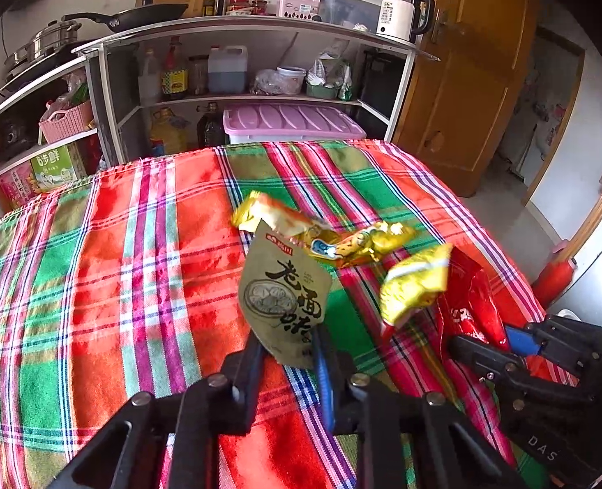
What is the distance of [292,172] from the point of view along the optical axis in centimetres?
23.3

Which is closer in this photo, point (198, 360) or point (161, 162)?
point (198, 360)

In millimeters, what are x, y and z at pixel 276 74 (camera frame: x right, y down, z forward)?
(-89, -702, 864)

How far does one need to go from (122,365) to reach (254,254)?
9.2cm

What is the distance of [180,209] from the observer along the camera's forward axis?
6.77 inches

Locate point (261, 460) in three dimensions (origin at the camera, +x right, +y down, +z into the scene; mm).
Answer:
(-16, 92, 78)

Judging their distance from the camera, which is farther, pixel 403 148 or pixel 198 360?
pixel 403 148

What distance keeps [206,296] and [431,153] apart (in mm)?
1299

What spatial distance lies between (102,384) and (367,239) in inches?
6.50

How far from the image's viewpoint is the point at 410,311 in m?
0.115

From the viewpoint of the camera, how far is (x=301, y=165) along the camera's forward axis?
0.802 feet

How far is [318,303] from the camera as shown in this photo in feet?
0.406

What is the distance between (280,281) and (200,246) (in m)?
0.068

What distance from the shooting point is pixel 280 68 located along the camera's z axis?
87.5 cm

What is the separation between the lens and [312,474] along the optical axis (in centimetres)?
7.6

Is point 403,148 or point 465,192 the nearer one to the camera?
point 403,148

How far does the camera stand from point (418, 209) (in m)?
0.226

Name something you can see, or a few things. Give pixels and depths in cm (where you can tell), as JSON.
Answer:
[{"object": "smaller yellow wrapper", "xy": [414, 283], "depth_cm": 11.3}, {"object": "white kettle", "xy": [399, 13]}, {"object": "pale green wrapper", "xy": [284, 300], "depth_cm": 11.3}, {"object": "pink-lidded box", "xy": [290, 121], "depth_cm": 87.1}, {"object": "long yellow wrapper", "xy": [324, 234], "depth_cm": 15.2}, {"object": "plaid cloth", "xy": [125, 271], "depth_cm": 13.2}]
